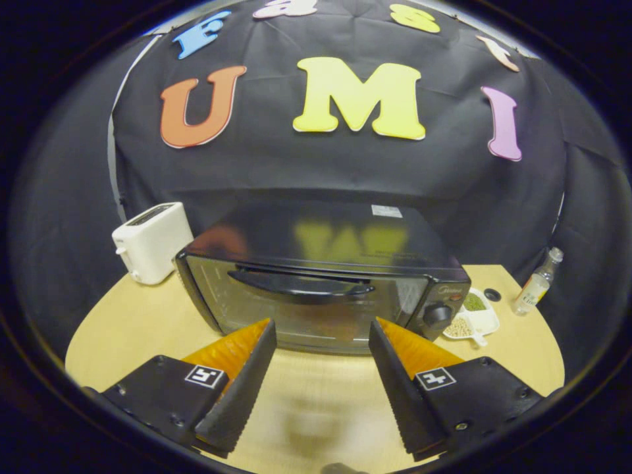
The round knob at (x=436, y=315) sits 18.9 centimetres from the camera.
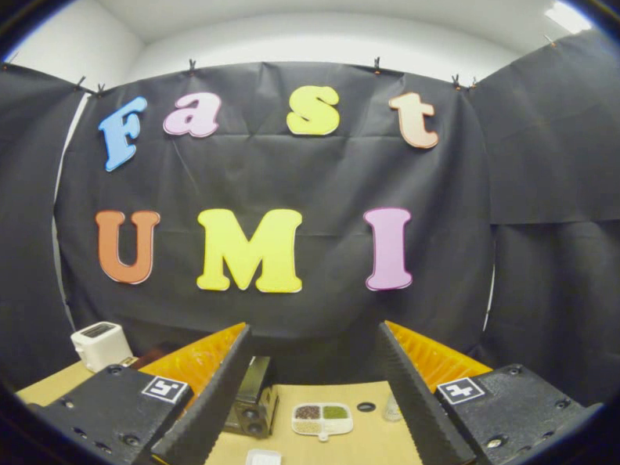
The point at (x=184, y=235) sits 80.3 centimetres from the camera.
